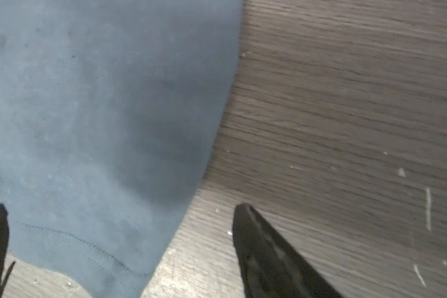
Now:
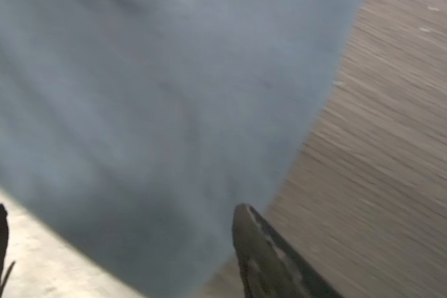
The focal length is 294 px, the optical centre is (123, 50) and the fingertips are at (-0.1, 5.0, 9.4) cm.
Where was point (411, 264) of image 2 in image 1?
[352, 217]
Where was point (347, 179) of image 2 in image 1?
[271, 149]
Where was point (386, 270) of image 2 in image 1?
[327, 229]
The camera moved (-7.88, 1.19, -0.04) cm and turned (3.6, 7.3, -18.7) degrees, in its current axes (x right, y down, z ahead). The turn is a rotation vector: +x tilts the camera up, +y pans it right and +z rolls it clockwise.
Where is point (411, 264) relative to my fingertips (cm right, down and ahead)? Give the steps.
Same point in image 1: (352, 217)
Lens distortion: small
With the camera's turn undone = (352, 217) rotated by (-3.6, -7.3, 18.7) degrees = (242, 286)
Shift in x = 242 - 411 = -169 px
Pixels from centre = 242 - 123 = 119 px
Depth = (focal length × move right - pixels from centre × move ahead) / shift = (294 × (-7.88) - 119 × (-0.04)) / (-169) = (-2316.72 - (-4.76)) / (-169) = -2311.96 / (-169) = 13.7 cm
Right of the camera ≈ 13.5 cm
Down from the camera ≈ 9.3 cm
From the fingertips = (right, down, depth) - fingertips = (13.5, 9.3, 13.7) - (-0.1, 5.0, 9.4) = (13.6, 4.3, 4.3) cm
If I closed now, would that point be between the fingertips? no
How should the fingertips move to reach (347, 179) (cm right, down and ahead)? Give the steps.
Same point in image 1: (271, 149)
Lens distortion: small
With the camera's turn undone = (271, 149) rotated by (-3.6, -7.3, 18.7) degrees = (190, 200)
Shift in x = 190 - 347 = -157 px
Pixels from centre = 190 - 123 = 67 px
Depth = (focal length × move right - pixels from centre × move ahead) / shift = (294 × (-7.88) - 67 × (-0.04)) / (-157) = (-2316.72 - (-2.68)) / (-157) = -2314.04 / (-157) = 14.7 cm
Right of the camera ≈ 11.2 cm
Down from the camera ≈ 6.1 cm
From the fingertips = (right, down, depth) - fingertips = (11.2, 6.1, 14.7) - (-0.1, 5.0, 9.4) = (11.3, 1.1, 5.3) cm
If I closed now, would that point be between the fingertips? no
